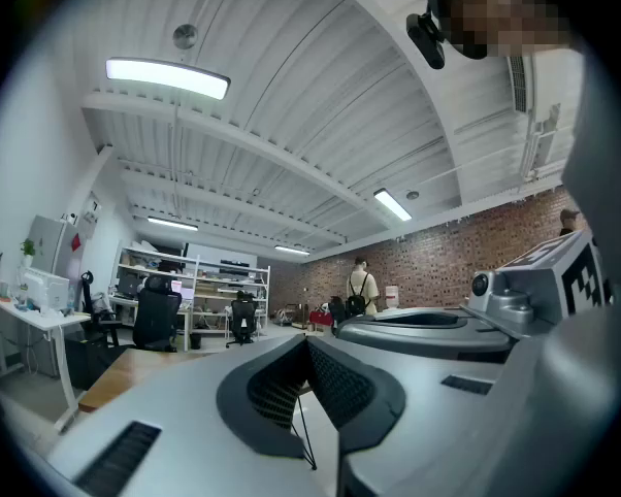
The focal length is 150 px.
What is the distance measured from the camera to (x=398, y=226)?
338.1 cm

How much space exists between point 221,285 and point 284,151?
3542 millimetres

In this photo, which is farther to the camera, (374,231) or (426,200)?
(374,231)

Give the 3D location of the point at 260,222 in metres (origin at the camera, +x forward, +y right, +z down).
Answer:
(3.801, -1.263, -0.669)

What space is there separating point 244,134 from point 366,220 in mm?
3087

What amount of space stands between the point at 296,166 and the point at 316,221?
194.9 cm

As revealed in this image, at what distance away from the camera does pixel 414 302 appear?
277.1 centimetres

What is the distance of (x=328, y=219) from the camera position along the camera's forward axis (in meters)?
3.656

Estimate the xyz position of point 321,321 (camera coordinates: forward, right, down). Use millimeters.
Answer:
(3561, 265, 1771)

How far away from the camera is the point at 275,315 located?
6.042 meters

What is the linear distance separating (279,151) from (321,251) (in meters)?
4.055

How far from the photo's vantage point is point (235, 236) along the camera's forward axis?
13.929ft

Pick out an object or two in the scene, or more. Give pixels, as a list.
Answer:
- table [119,375]

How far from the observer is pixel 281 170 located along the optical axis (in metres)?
2.218

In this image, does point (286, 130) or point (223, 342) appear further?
point (223, 342)

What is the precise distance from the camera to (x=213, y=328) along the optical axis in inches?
126.18

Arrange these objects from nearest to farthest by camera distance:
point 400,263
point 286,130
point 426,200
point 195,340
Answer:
1. point 286,130
2. point 195,340
3. point 426,200
4. point 400,263

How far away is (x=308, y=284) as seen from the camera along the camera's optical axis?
5.487 m
